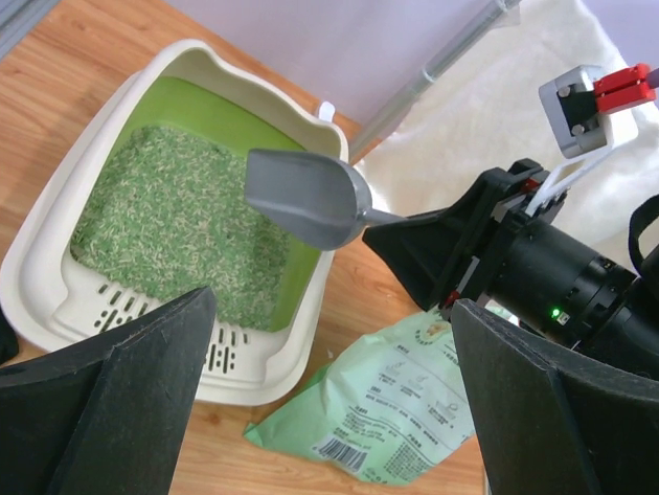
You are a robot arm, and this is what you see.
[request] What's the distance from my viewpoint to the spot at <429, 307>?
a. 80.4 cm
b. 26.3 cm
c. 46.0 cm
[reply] b. 26.3 cm
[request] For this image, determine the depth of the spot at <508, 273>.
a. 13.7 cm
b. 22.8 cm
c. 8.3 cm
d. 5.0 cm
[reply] b. 22.8 cm
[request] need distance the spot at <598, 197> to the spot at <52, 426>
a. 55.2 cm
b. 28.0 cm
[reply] a. 55.2 cm
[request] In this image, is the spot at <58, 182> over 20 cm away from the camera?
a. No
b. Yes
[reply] b. Yes
